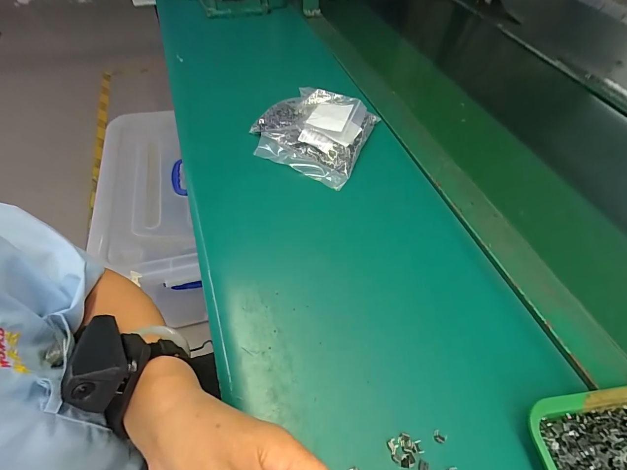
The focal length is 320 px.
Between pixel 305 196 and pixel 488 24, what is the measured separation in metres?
0.902

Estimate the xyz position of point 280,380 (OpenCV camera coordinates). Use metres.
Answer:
(-0.027, 0.120, 0.259)

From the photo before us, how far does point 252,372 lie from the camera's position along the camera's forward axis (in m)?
0.262

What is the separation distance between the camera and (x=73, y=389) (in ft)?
0.607

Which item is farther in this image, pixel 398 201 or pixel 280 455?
pixel 398 201

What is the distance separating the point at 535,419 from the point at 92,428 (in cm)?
32.0

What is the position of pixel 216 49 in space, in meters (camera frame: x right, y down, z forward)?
(-0.235, -0.450, 0.764)

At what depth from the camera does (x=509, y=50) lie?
41.62 inches

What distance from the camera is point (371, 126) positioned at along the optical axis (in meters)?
0.474

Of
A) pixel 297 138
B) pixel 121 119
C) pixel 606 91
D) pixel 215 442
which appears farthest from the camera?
pixel 121 119

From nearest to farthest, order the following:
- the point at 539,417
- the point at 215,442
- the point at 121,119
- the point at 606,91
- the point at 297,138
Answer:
the point at 215,442 → the point at 539,417 → the point at 297,138 → the point at 606,91 → the point at 121,119

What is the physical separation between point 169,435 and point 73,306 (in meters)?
0.137

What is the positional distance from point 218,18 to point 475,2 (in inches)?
26.66

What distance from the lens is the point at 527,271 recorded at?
13.36 inches

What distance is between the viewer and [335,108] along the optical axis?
0.439 meters

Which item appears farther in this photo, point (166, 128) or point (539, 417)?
point (166, 128)

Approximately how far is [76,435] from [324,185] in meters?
0.325

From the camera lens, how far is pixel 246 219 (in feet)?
1.721

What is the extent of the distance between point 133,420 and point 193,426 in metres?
0.059

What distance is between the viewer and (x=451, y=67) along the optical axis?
1.075 meters

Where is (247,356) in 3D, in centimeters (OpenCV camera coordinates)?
(-5.7, 10.4, 27.0)

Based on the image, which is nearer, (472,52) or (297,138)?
(297,138)

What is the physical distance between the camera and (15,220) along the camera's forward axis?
0.251 metres
